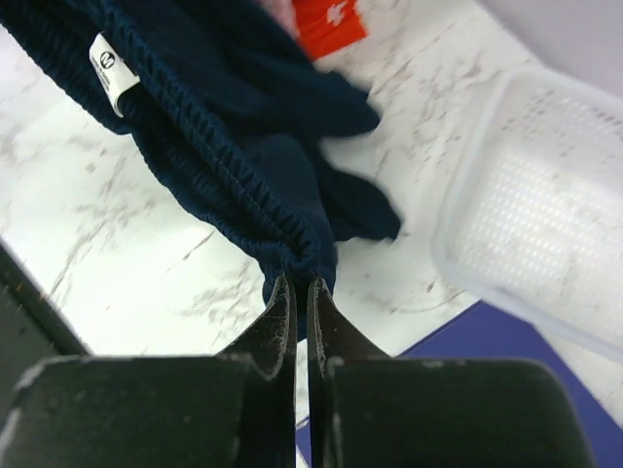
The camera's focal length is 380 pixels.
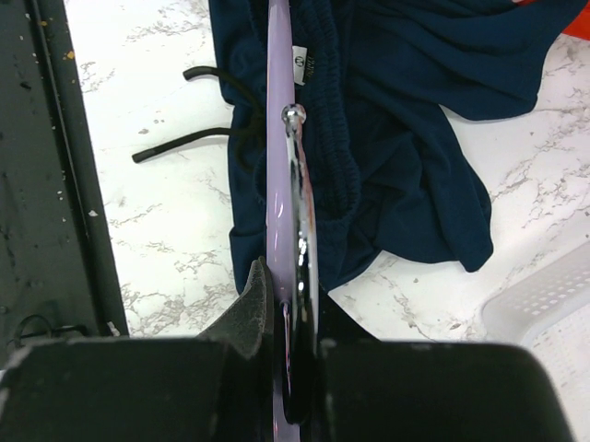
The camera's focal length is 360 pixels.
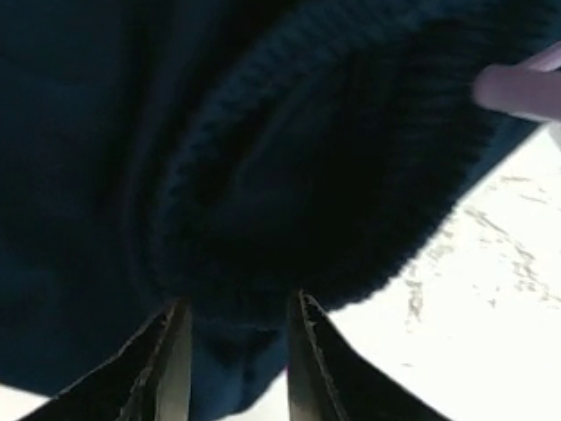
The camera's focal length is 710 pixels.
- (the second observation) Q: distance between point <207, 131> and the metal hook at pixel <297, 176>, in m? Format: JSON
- {"answer_m": 0.255}
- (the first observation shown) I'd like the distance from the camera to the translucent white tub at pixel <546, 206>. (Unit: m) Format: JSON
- {"answer_m": 0.501}
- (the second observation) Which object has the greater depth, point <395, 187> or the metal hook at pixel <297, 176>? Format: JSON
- {"answer": "point <395, 187>"}
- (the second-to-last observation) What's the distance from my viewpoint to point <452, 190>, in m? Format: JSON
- {"answer_m": 0.362}
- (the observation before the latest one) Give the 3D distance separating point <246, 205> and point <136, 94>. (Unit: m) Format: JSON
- {"answer_m": 0.141}
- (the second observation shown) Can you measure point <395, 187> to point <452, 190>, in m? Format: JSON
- {"answer_m": 0.076}
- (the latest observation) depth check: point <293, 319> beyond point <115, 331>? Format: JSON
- {"answer": false}
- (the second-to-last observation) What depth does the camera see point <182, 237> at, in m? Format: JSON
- {"answer_m": 0.353}
